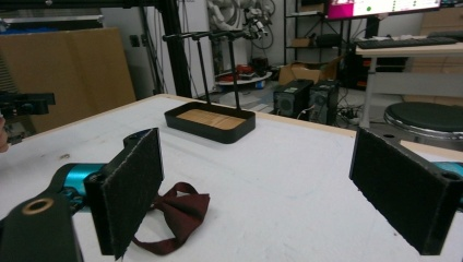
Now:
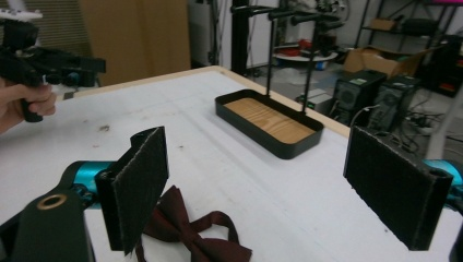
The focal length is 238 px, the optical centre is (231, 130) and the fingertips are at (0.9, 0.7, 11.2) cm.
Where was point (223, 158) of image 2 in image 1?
[179, 153]
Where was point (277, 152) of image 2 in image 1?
[222, 139]
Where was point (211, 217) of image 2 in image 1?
[175, 188]
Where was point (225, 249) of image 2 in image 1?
[188, 199]
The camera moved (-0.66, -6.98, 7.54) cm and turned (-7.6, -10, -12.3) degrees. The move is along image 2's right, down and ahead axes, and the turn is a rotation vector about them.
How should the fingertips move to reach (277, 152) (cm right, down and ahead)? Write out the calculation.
In image 1: (222, 139)
Lens distortion: small
Without the rotation = (222, 139) rotated by (7.6, 10, 12.3) degrees = (265, 110)
Shift in y = 110 - 152 = -42 px
Pixels from centre = 110 - 130 = -20 px
Depth = (focal length · move down - pixels from centre · move ahead) / shift = (238 · (-6.98) - (-20) · 7.54) / (-42) = (-1661.24 - (-150.8)) / (-42) = -1510.44 / (-42) = 36.0 cm
Right of the camera = (x - centre x) · depth / focal length = (277 - 231) · 36.0 / 238 = 7.0 cm
Down from the camera = (y - centre y) · depth / focal length = (152 - 130) · 36.0 / 238 = 3.3 cm
From the fingertips = (right, down, depth) - fingertips = (7.0, 3.3, 36.0) - (0.9, 0.7, 11.2) = (6.1, 2.6, 24.8) cm
Would the fingertips close on that exact spot? no
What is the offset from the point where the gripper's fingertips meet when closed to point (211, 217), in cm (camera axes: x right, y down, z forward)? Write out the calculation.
In image 1: (175, 188)
Lens distortion: small
Without the rotation = (175, 188) rotated by (7.6, 10, 12.3) degrees = (211, 146)
Shift in y = 146 - 217 = -71 px
Pixels from centre = 146 - 130 = 16 px
Depth = (focal length · move down - pixels from centre · move ahead) / shift = (238 · (-6.98) - 16 · 7.54) / (-71) = (-1661.24 - 120.64) / (-71) = -1781.88 / (-71) = 25.1 cm
Right of the camera = (x - centre x) · depth / focal length = (211 - 231) · 25.1 / 238 = -2.1 cm
Down from the camera = (y - centre y) · depth / focal length = (217 - 130) · 25.1 / 238 = 9.2 cm
From the fingertips = (right, down, depth) - fingertips = (-2.1, 9.2, 25.1) - (0.9, 0.7, 11.2) = (-3.0, 8.5, 13.9) cm
Would the fingertips close on that exact spot? no
